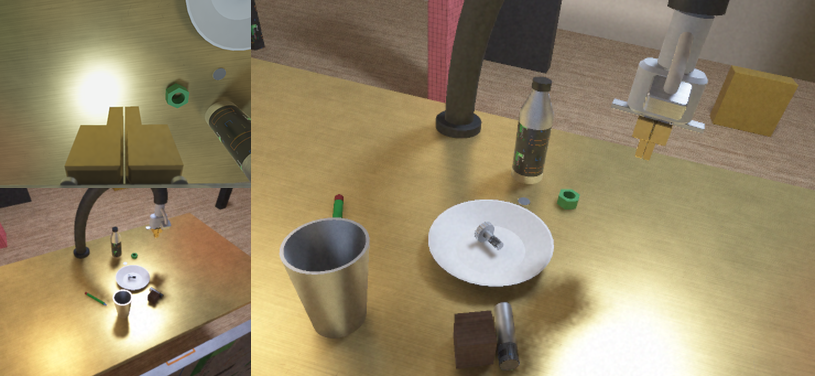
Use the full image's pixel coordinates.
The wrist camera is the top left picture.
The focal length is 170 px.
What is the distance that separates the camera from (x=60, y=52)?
24.2 centimetres

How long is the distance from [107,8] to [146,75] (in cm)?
10.8

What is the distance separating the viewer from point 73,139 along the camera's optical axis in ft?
1.045

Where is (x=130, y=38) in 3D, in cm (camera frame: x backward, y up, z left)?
(-23.5, 7.8, -0.7)

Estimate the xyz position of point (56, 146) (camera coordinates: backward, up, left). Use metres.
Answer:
(-0.326, -0.102, 0.135)

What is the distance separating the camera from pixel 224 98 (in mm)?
283

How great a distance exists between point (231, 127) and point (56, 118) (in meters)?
0.275

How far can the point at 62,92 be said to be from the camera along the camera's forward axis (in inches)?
10.69

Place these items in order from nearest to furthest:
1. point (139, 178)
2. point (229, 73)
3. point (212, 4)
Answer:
point (139, 178), point (212, 4), point (229, 73)

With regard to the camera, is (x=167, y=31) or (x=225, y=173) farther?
(x=225, y=173)

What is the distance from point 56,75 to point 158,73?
0.157 meters

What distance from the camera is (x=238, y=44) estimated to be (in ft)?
0.726

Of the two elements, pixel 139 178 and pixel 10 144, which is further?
pixel 10 144

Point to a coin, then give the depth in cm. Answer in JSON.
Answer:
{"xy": [219, 74], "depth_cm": 26.0}

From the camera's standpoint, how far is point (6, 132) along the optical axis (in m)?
0.307

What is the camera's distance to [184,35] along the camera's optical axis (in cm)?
23.4

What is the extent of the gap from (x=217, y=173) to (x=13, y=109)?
1.418 ft

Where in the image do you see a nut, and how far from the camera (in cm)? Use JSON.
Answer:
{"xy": [178, 100], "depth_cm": 27.4}

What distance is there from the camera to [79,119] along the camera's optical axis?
29.7 cm
